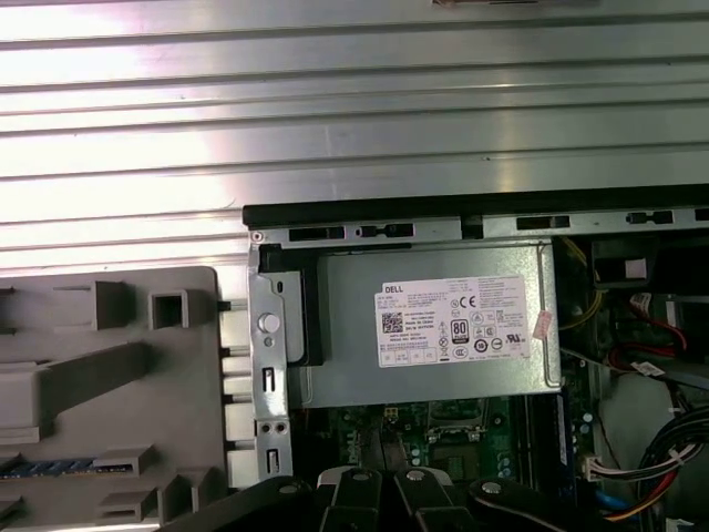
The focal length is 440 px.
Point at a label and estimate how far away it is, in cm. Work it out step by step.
Position in the image: (469, 318)
Edge pixels: (377, 325), (526, 315)
Apparent size = √((526 − 377)² + (325 − 315)²) = 149 px
Actual size ≈ 7.7 cm
Distance from the camera = focal length × actual size ÷ apparent size = 440 × 7.7 ÷ 149 = 22.7 cm
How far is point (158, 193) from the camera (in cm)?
38.1
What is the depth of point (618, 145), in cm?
39.2
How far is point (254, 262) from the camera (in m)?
0.210
